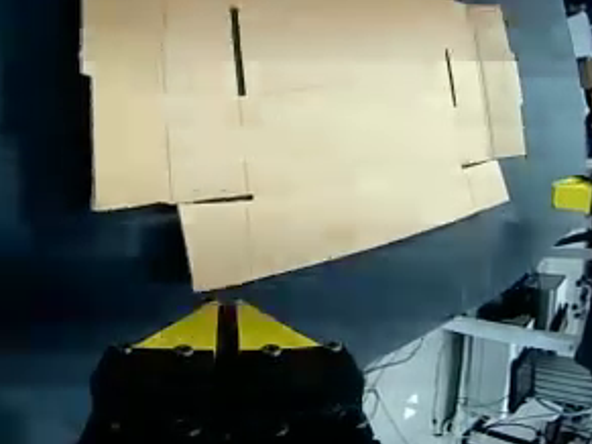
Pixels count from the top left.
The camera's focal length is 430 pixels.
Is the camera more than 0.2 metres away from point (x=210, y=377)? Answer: no
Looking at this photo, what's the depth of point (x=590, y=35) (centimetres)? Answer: 290.5 centimetres
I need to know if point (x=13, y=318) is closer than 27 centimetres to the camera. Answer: yes
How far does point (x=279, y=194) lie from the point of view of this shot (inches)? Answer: 8.0 inches
